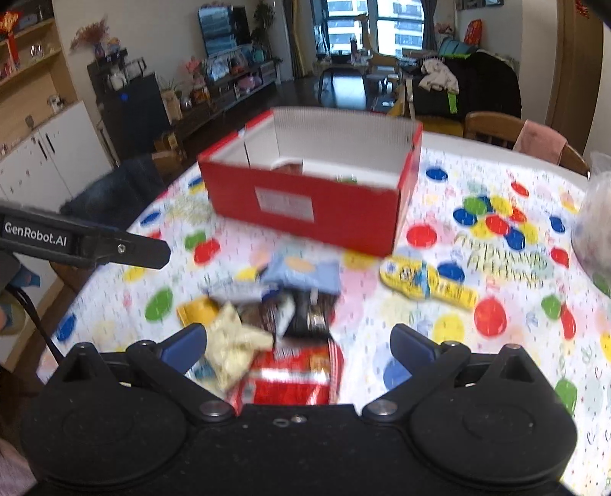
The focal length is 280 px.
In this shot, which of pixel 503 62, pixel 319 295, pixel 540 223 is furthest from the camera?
pixel 503 62

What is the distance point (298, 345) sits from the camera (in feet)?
0.844

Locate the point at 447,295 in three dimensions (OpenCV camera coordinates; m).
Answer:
(0.165, 0.040, 0.286)

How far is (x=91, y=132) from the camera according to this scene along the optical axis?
1.460 m

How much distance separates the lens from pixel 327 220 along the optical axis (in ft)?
1.109

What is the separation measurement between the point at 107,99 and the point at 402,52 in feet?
13.425

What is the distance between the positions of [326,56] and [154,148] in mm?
2382

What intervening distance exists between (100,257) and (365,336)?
0.245 m

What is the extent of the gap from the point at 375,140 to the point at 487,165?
0.262 meters

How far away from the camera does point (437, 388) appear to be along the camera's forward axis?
0.064 metres

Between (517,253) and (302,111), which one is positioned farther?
(302,111)

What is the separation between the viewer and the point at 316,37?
12.333 feet

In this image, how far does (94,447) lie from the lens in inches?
1.36

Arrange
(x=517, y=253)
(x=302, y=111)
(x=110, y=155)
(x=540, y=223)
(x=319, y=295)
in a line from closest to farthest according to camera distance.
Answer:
1. (x=319, y=295)
2. (x=517, y=253)
3. (x=540, y=223)
4. (x=302, y=111)
5. (x=110, y=155)

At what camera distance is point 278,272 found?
12.30 inches

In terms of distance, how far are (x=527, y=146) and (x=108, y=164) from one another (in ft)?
7.944

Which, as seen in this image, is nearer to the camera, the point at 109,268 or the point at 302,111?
the point at 109,268

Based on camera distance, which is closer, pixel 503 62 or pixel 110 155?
pixel 503 62

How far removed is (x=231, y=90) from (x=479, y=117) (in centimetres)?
317.3

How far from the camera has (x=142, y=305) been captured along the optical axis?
13.43 inches

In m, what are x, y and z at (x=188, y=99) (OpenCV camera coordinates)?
(-1.197, -1.716, 2.529)

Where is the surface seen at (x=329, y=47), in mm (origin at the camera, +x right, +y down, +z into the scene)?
(510, -3689, 3924)

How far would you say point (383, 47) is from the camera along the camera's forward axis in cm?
359.1
